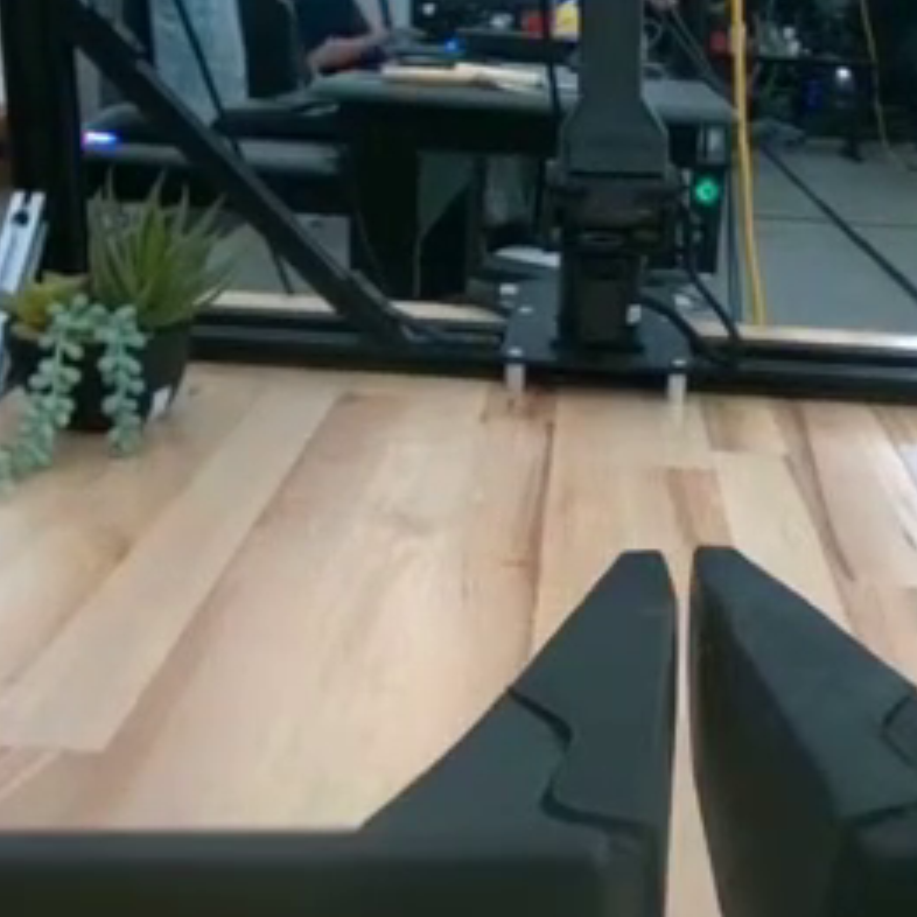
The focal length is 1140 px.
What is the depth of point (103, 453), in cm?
61.2
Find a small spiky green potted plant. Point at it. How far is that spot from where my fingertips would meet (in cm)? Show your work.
Where the fingertips would meet: at (684, 596), depth ≈ 10.9 cm
Small spiky green potted plant: at (99, 327), depth ≈ 59.8 cm
Forward = object depth − fingertip depth = 59.8 − 10.9 = 48.9 cm
Right of the fingertips ≈ -26.2 cm
Down from the fingertips ≈ -5.9 cm
Straight-line distance = √(forward² + right² + down²) = √(48.9² + (-26.2)² + (-5.9)²) = 55.8 cm
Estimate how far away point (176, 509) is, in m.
0.552
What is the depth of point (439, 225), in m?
1.354
